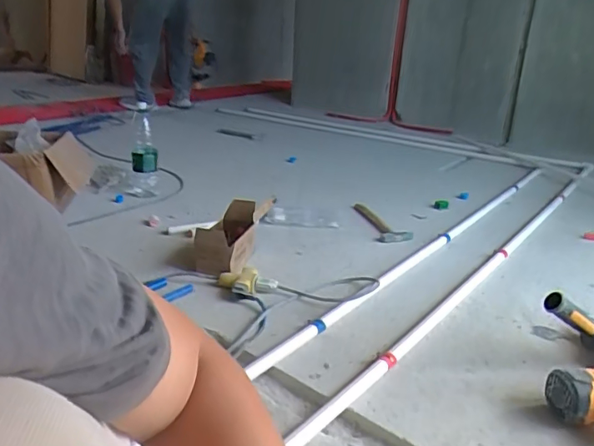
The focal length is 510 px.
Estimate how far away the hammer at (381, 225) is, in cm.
165.2
